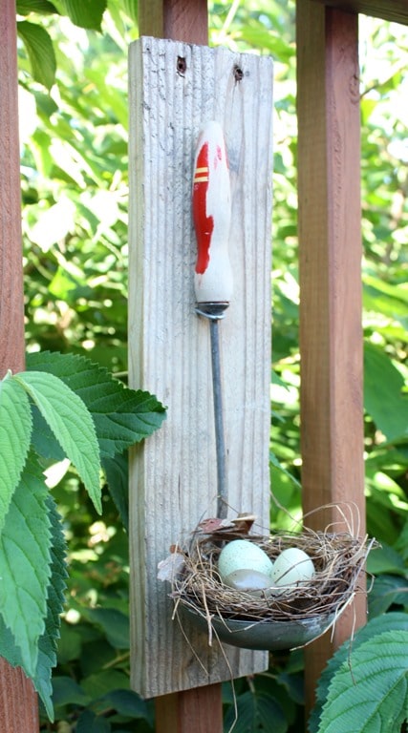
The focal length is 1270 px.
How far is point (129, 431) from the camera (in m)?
0.796
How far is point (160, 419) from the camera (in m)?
0.805
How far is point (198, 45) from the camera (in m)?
0.836
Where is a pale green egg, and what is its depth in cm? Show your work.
Location: (243, 558)
Opposite edges: (218, 558), (271, 561)
Span in the image = √((271 − 218)² + (561 − 558)²) = 53 px
Physical span ≈ 3.3 cm
Depth = focal length × physical span / span in the image = 1270 × 3.3 / 53 = 79.1 cm
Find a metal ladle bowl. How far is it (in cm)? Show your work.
Location: (263, 631)
Opposite edges: (194, 625), (324, 631)
Span in the image = √((324 − 194)² + (631 − 625)²) = 130 px
Physical span ≈ 7.7 cm
Depth = focal length × physical span / span in the image = 1270 × 7.7 / 130 = 75.2 cm
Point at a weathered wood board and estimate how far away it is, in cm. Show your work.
Location: (186, 338)
Opposite edges: (186, 686), (201, 47)
Span in the image = √((201 − 186)² + (686 − 47)²) = 639 px
Physical span ≈ 41.7 cm
Depth = focal length × physical span / span in the image = 1270 × 41.7 / 639 = 82.9 cm
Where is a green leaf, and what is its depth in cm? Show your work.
Location: (52, 609)
Opposite edges: (48, 716), (52, 496)
Span in the image = √((52 − 48)² + (716 − 496)²) = 220 px
Physical span ≈ 12.6 cm
Depth = focal length × physical span / span in the image = 1270 × 12.6 / 220 = 72.7 cm
